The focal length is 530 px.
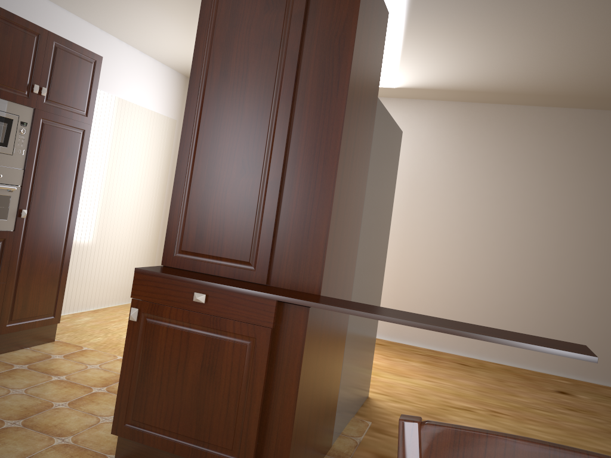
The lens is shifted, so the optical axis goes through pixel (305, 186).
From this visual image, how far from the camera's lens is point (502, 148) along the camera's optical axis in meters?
5.11

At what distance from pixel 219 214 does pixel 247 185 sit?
0.57 feet

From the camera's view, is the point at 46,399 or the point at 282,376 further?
the point at 46,399

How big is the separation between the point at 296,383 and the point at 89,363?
1.93 m

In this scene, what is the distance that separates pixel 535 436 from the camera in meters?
3.14

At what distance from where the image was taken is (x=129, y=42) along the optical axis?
188 inches

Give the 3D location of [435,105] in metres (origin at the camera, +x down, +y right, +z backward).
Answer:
(-0.83, 1.32, -5.34)

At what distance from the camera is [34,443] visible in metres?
2.21

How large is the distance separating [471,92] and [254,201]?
132 inches

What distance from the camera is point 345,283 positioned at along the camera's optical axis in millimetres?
2470

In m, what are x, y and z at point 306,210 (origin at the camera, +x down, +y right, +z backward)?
(0.10, 0.00, -2.14)

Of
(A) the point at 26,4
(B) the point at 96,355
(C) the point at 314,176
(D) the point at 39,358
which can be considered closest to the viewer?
(C) the point at 314,176

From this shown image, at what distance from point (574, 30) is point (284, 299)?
100 inches

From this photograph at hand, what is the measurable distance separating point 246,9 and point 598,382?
14.7 ft

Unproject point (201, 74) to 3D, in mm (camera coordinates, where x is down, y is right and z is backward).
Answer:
(-496, -458, -2334)

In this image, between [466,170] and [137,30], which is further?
[466,170]

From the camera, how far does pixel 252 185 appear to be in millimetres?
2202

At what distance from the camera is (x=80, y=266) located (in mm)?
4601

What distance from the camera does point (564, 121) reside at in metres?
4.95

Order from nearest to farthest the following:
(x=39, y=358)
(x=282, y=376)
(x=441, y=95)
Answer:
(x=282, y=376) < (x=39, y=358) < (x=441, y=95)

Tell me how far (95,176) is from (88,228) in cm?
46

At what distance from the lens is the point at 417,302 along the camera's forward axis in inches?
205
